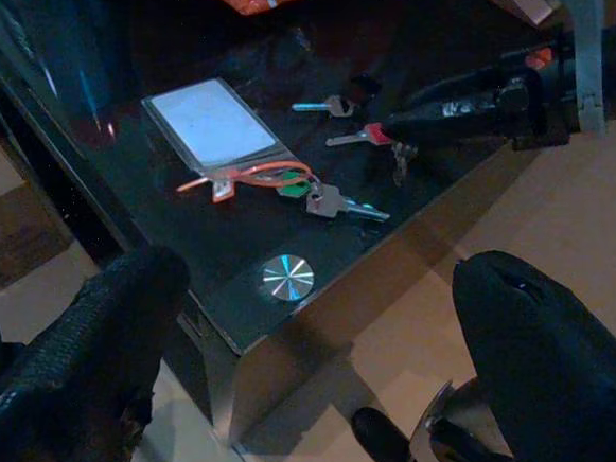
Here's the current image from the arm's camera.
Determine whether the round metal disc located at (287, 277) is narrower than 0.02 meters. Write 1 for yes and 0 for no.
0
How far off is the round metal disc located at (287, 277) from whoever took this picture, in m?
0.261
